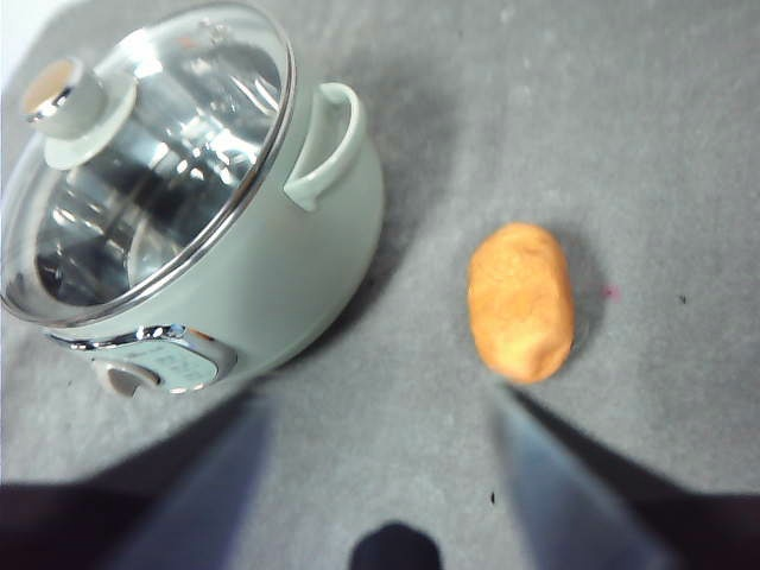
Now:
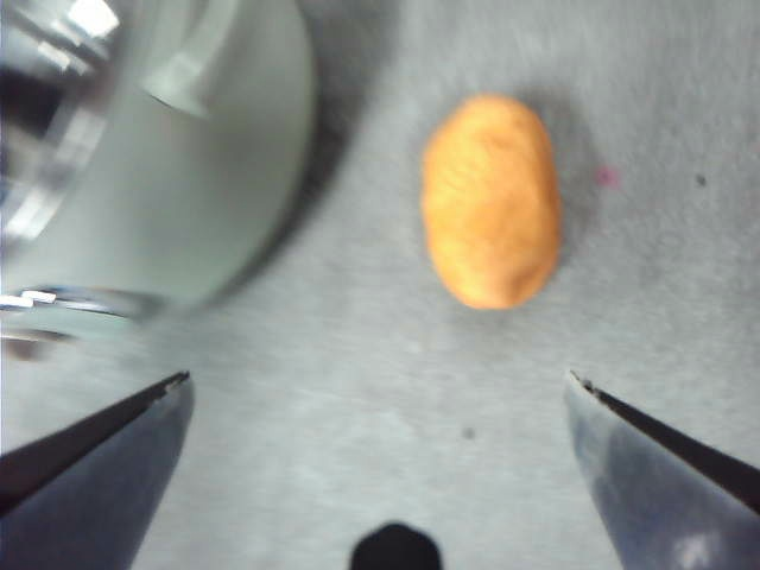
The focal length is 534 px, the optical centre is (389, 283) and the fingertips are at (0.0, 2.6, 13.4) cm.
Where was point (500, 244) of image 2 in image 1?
[528, 322]
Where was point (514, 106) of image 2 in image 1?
[540, 230]
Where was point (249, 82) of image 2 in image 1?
[343, 196]
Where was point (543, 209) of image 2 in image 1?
[562, 301]
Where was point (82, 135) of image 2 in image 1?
[221, 222]
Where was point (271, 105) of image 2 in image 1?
[355, 216]
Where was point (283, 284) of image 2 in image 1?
[336, 363]
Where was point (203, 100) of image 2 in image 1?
[314, 198]
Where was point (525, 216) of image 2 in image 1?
[548, 304]
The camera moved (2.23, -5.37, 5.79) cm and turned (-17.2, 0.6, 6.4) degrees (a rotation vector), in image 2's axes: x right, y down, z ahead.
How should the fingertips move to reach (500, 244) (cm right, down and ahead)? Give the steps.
In image 1: (528, 322)
Lens distortion: small
Corrected for the turn = (528, 322) rotated by (17.2, -0.6, -6.4) degrees = (520, 144)
Shift in y = 144 - 244 = -100 px
Pixels from centre = 144 - 283 = -139 px
Depth = (focal length * move down - pixels from centre * move ahead) / shift = (534 * (-5.37) - (-139) * 5.79) / (-100) = (-2867.58 - (-804.81)) / (-100) = -2062.77 / (-100) = 20.6 cm
Right of the camera = (x - centre x) * depth / focal length = (500 - 389) * 20.6 / 534 = 4.3 cm
Down from the camera = (y - centre y) * depth / focal length = (244 - 283) * 20.6 / 534 = -1.5 cm
Offset = (right, down, depth) - fingertips = (4.3, -1.5, 20.6) - (0.0, 2.6, 13.4) = (4.3, -4.1, 7.2) cm
Would closing now pinch that exact spot? no
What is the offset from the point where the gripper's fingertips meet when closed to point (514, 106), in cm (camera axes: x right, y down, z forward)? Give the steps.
In image 1: (540, 230)
Lens distortion: small
Corrected for the turn = (540, 230) rotated by (17.2, -0.6, -6.4) degrees = (530, 40)
Shift in y = 40 - 106 = -66 px
Pixels from centre = 40 - 283 = -243 px
Depth = (focal length * move down - pixels from centre * move ahead) / shift = (534 * (-5.37) - (-243) * 5.79) / (-66) = (-2867.58 - (-1406.97)) / (-66) = -1460.61 / (-66) = 22.1 cm
Right of the camera = (x - centre x) * depth / focal length = (514 - 389) * 22.1 / 534 = 5.2 cm
Down from the camera = (y - centre y) * depth / focal length = (106 - 283) * 22.1 / 534 = -7.3 cm
Offset = (right, down, depth) - fingertips = (5.2, -7.3, 22.1) - (0.0, 2.6, 13.4) = (5.2, -9.9, 8.7) cm
Would closing now pinch that exact spot? no
